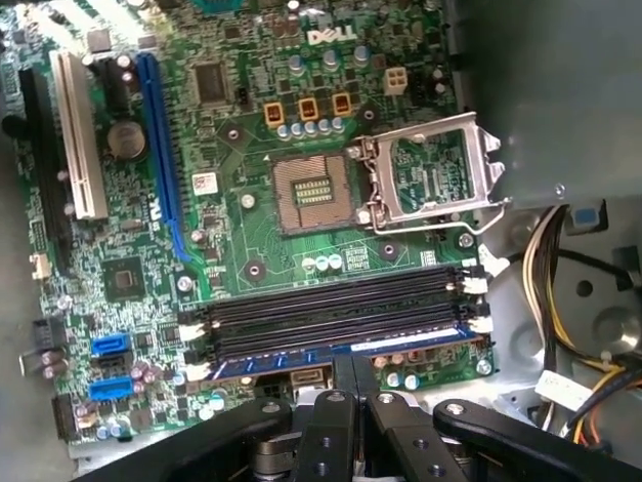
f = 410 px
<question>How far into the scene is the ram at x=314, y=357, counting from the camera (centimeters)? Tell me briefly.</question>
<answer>Depth: 20.5 centimeters.</answer>
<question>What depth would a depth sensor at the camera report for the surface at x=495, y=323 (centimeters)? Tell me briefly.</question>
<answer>23.9 centimeters or so.</answer>
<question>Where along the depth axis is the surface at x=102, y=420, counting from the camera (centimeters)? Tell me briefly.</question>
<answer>Depth: 22.5 centimeters.</answer>
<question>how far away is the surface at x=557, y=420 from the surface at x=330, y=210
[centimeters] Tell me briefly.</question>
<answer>That's roughly 17.0 centimeters.</answer>
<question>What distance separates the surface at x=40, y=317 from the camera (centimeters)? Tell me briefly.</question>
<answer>I'd say 21.9 centimeters.</answer>
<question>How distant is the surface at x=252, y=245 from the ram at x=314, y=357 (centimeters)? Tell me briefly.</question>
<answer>Somewhere around 7.0 centimeters.</answer>
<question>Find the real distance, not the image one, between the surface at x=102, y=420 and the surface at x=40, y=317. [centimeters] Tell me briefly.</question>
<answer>About 6.7 centimeters.</answer>
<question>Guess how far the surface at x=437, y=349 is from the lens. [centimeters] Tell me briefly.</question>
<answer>Close to 22.8 centimeters.</answer>
